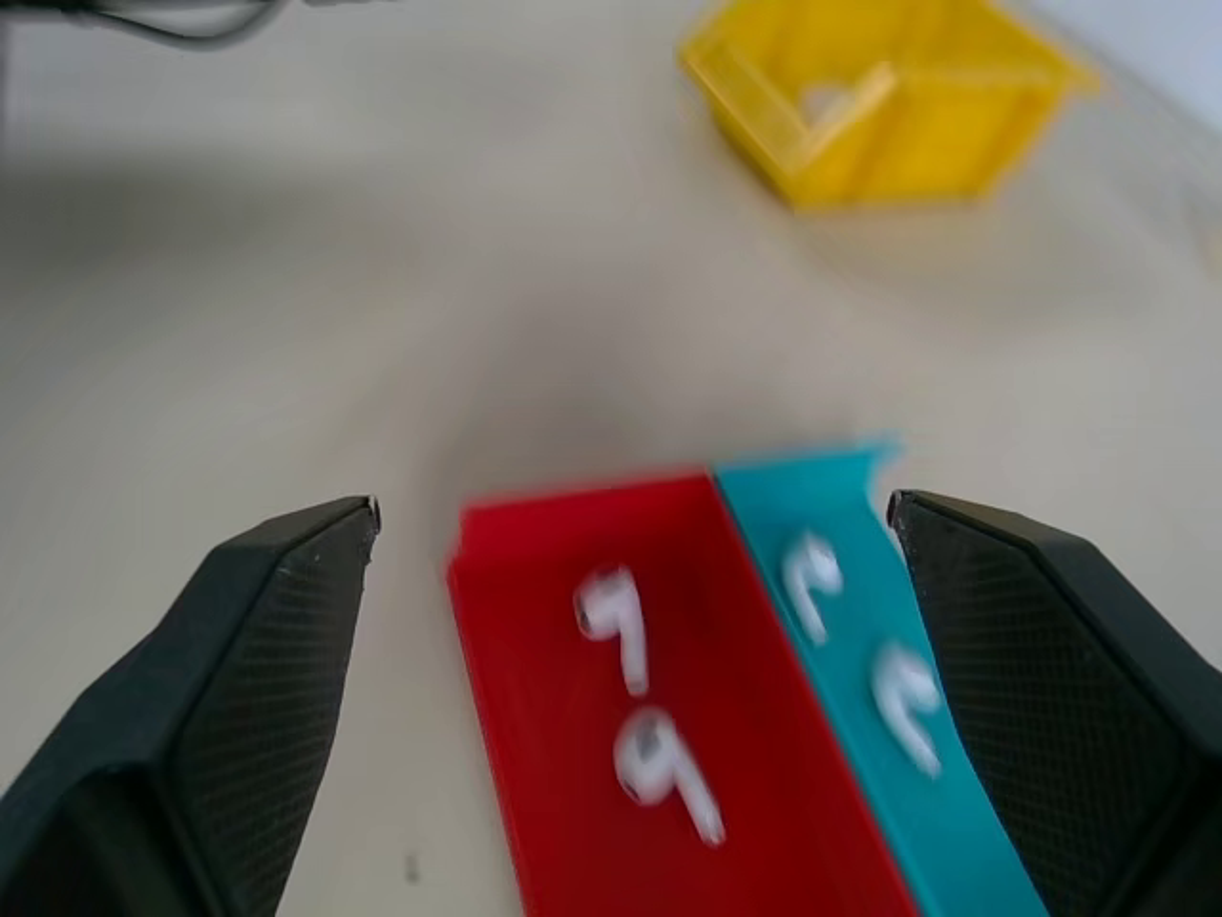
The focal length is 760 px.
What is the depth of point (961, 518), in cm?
8.8
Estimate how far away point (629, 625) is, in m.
0.21
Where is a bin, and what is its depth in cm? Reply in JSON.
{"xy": [854, 100], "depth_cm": 34.0}
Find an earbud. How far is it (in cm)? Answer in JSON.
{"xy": [655, 763], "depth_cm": 19.2}
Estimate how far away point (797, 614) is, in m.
0.22
